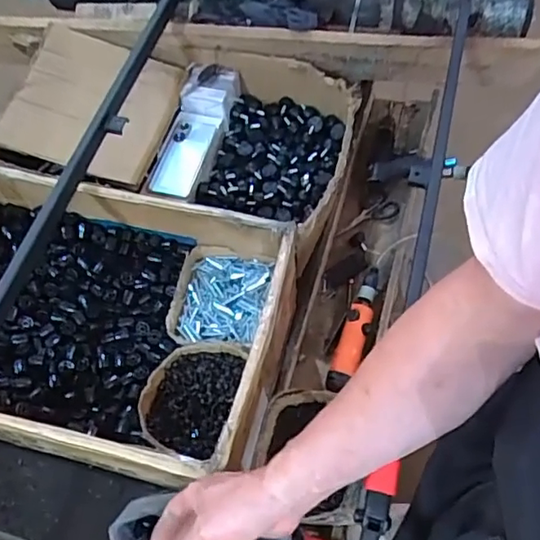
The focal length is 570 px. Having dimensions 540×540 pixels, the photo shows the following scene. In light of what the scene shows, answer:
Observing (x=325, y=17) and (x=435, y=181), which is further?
(x=325, y=17)

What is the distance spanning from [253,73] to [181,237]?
0.356 metres

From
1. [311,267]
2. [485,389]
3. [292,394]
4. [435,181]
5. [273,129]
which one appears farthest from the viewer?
[273,129]

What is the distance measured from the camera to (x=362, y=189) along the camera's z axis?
40.55 inches

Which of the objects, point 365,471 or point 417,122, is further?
point 417,122

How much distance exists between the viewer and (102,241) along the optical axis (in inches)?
34.89

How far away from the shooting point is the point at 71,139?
0.976 m

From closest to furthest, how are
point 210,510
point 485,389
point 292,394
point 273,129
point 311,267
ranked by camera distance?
point 485,389, point 210,510, point 292,394, point 311,267, point 273,129

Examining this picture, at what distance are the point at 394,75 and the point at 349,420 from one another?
2.459 ft

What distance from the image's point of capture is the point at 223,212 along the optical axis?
0.784 m

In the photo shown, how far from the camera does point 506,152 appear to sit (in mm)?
378

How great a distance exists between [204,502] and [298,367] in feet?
1.212

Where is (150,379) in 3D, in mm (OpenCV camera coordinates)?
(-157, 145, 756)

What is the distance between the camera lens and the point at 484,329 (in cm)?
43.9

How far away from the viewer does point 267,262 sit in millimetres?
850

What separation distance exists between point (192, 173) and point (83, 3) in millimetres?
505

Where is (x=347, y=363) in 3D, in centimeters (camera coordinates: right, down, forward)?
(11.9, 14.2, 87.3)

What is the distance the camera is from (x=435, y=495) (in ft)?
1.974

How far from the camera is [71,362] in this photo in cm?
81.3

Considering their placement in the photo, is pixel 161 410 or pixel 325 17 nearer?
pixel 161 410

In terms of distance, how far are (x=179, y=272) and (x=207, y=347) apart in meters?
0.145

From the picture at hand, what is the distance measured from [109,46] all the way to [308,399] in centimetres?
72.2

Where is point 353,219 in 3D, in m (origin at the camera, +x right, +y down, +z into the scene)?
(0.148, -0.090, 1.014)
